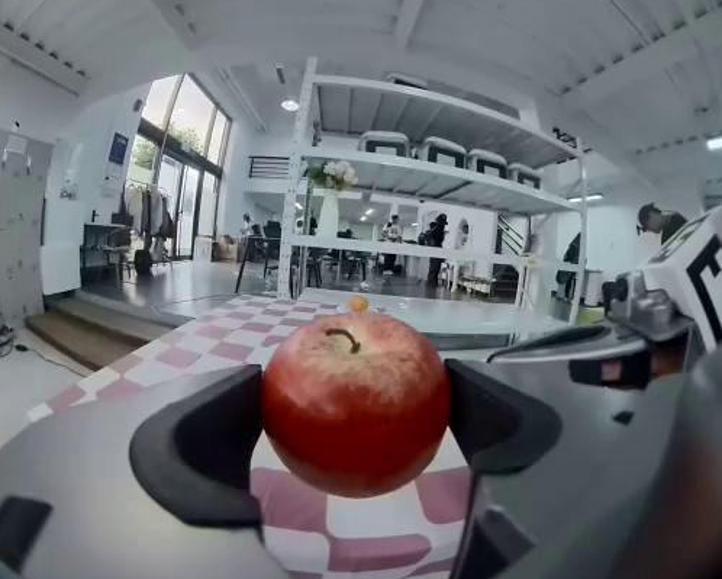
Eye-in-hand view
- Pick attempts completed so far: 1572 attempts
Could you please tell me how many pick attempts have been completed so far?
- 1572 attempts
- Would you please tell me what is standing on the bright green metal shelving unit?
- The shelving is white, not green.
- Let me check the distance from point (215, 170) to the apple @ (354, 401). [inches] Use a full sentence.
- From point (215, 170) to the apple @ (354, 401) it is 261.9 inches.
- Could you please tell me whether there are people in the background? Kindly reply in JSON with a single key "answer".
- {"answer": "yes"}
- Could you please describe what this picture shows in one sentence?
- A gripper holds a piece of red fruit above a checkered cloth in a bright indoor space with metal shelving, large windows and several people in the background.
